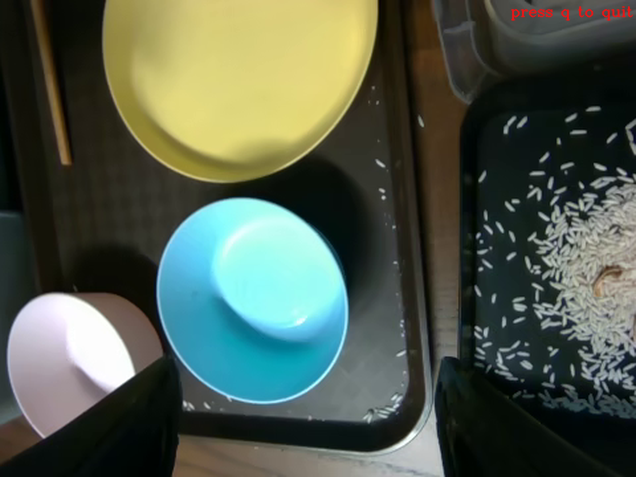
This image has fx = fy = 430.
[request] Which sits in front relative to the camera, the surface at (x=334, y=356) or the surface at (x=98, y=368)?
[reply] It looks like the surface at (x=334, y=356) is nearer.
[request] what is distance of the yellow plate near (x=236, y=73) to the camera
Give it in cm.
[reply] 27.3 cm, roughly.
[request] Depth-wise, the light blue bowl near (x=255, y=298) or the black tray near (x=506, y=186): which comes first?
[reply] The black tray is the nearer one.
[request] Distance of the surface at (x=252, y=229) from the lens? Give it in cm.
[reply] I'd estimate 28.4 cm.
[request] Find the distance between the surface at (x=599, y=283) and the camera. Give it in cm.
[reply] Roughly 22.9 cm from the viewpoint.
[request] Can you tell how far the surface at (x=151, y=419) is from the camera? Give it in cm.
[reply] About 7.7 cm from the camera.
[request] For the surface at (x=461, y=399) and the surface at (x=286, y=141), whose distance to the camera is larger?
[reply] It's the surface at (x=286, y=141).
